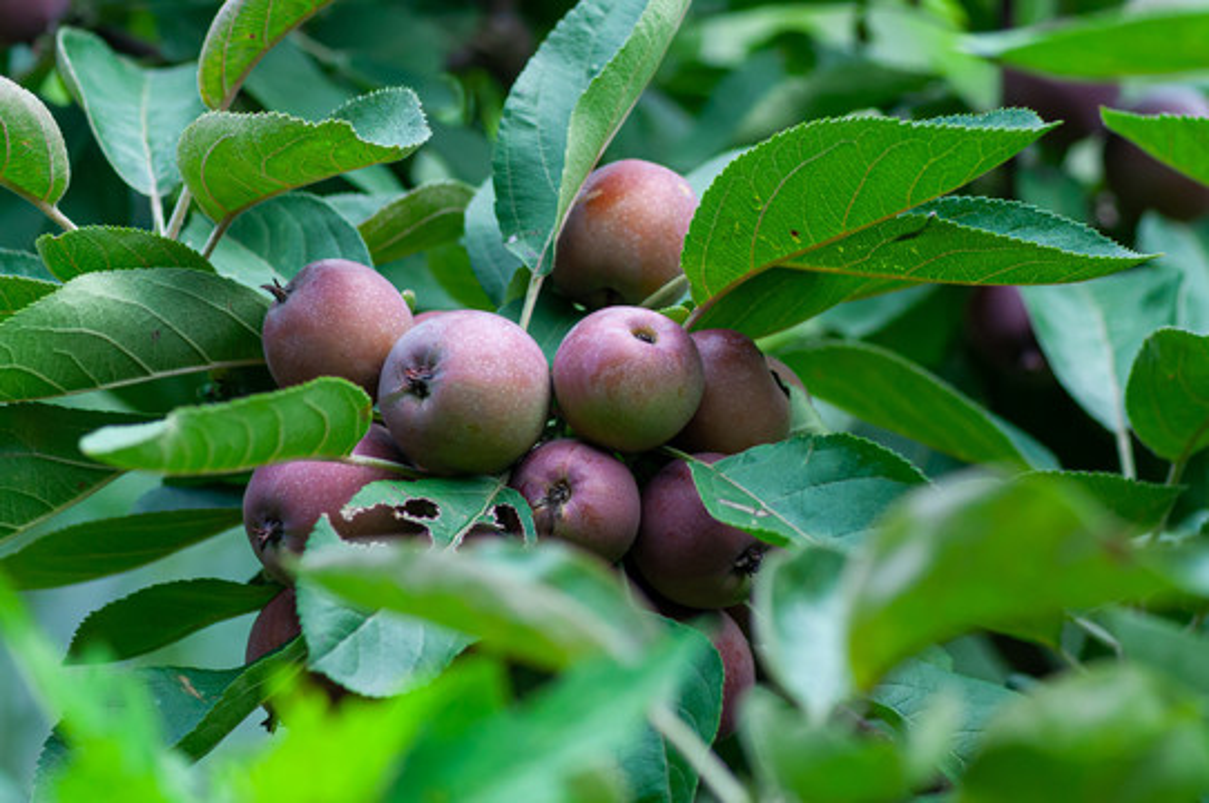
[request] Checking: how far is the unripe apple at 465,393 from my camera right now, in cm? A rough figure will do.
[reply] about 47cm
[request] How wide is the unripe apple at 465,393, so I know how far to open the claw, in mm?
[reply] about 41mm
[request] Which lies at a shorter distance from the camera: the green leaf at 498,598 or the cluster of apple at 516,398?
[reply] the green leaf
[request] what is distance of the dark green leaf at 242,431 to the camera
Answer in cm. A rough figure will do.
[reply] about 43cm
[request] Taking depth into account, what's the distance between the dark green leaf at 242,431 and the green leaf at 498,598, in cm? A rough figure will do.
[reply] about 12cm
